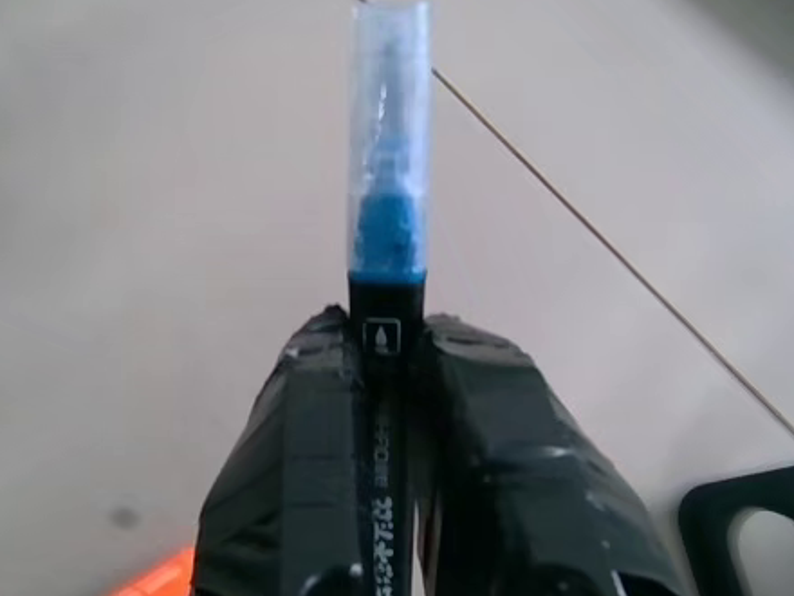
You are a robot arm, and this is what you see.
Quick check: width of the blue-tipped pen at [387, 152] (cm)? 1.0
Along its longest axis, how long is the blue-tipped pen at [387, 152] (cm)? 3.7
please estimate depth for the blue-tipped pen at [387, 152]
Give it in cm. 9.1
